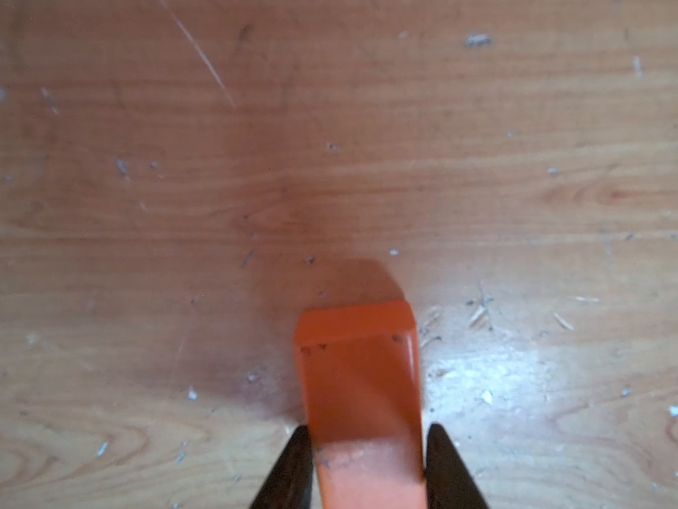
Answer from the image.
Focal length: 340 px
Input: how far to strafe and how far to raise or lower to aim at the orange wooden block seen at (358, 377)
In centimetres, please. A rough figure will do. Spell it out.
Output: Zero centimetres to the left and three centimetres up.
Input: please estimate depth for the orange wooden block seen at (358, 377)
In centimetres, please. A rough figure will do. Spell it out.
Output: Eight centimetres.
